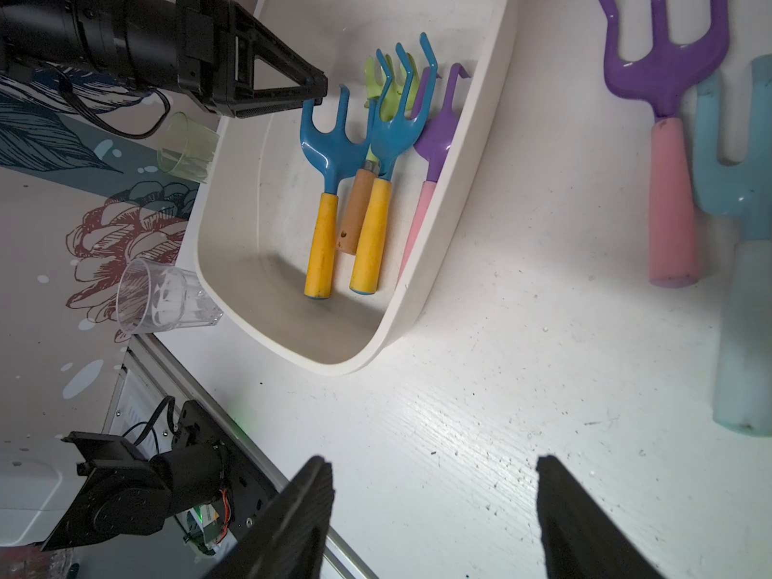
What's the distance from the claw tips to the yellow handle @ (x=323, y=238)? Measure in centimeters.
26.6 centimeters
